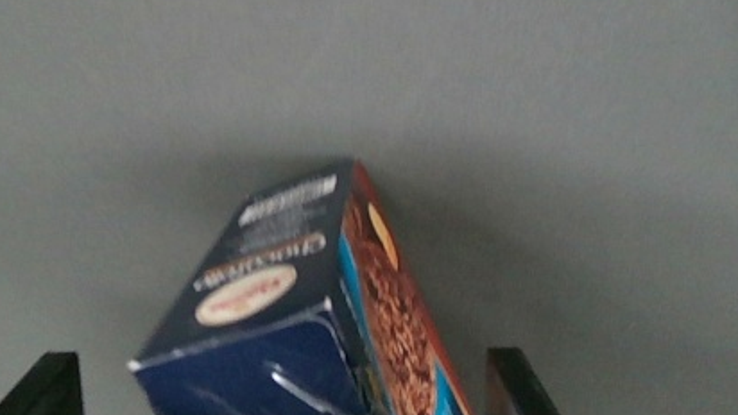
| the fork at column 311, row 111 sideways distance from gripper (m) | fork not found |
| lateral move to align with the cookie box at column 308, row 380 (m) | 0.008 to the right |
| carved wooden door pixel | not visible |
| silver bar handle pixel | not in frame |
